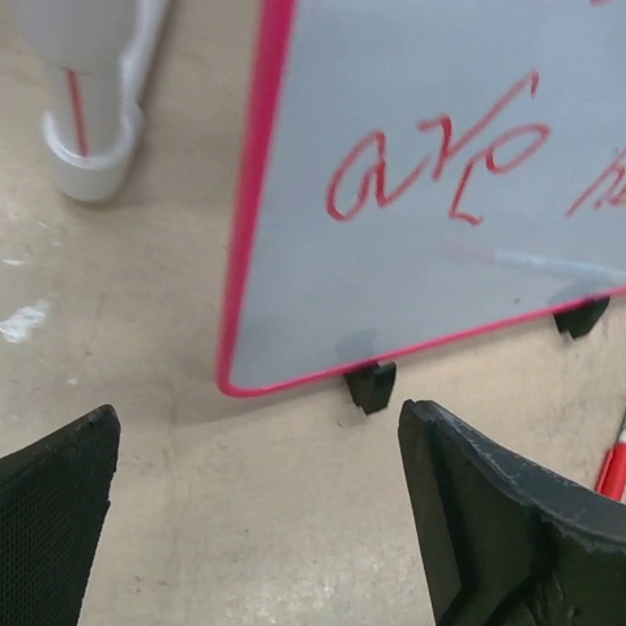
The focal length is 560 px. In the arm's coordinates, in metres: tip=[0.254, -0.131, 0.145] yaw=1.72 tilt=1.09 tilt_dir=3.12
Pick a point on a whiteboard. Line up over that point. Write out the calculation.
Whiteboard: at (519, 155)
Where the gripper would land: (194, 425)
Offset right in the image ≈ 0.081 m
Offset up in the image ≈ 0.084 m
Image right, in the arm's axes = (cos(yaw), sin(yaw)) = (cos(1.72), sin(1.72)) = (-0.149, 0.989)
Image up, in the arm's axes = (-sin(yaw), cos(yaw)) = (-0.989, -0.149)
Move = offset right * image right + offset up * image up = 0.081 * (-0.149, 0.989) + 0.084 * (-0.989, -0.149) = (-0.095, 0.068) m
New position = tip + move = (0.254, -0.131) + (-0.095, 0.068) = (0.159, -0.063) m
Length of the move = sqrt((-0.095)^2 + 0.068^2) = 0.117 m
Lined up already (within 0.02 m)? 0.117 >= 0.02, so no
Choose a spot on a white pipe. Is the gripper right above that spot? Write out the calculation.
White pipe: at (93, 38)
Where the gripper would land: (194, 425)
Offset right in the image ≈ -0.052 m
Offset up in the image ≈ 0.094 m
Image right, in the arm's axes = (cos(yaw), sin(yaw)) = (cos(1.72), sin(1.72)) = (-0.149, 0.989)
Image up, in the arm's axes = (-sin(yaw), cos(yaw)) = (-0.989, -0.149)
Move = offset right * image right + offset up * image up = -0.052 * (-0.149, 0.989) + 0.094 * (-0.989, -0.149) = (-0.085, -0.065) m
New position = tip + move = (0.254, -0.131) + (-0.085, -0.065) = (0.169, -0.196) m
Length of the move = sqrt((-0.085)^2 + (-0.065)^2) = 0.107 m
Lined up (within 0.02 m)? 0.107 >= 0.02, so no
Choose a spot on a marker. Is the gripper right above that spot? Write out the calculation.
Marker: at (618, 457)
Where the gripper would land: (194, 425)
Offset right in the image ≈ 0.261 m
Offset up in the image ≈ -0.016 m
Image right, in the arm's axes = (cos(yaw), sin(yaw)) = (cos(1.72), sin(1.72)) = (-0.149, 0.989)
Image up, in the arm's axes = (-sin(yaw), cos(yaw)) = (-0.989, -0.149)
Move = offset right * image right + offset up * image up = 0.261 * (-0.149, 0.989) + (-0.016) * (-0.989, -0.149) = (-0.023, 0.261) m
New position = tip + move = (0.254, -0.131) + (-0.023, 0.261) = (0.231, 0.130) m
Length of the move = sqrt((-0.023)^2 + 0.261^2) = 0.262 m
Lined up (within 0.02 m)? 0.262 >= 0.02, so no
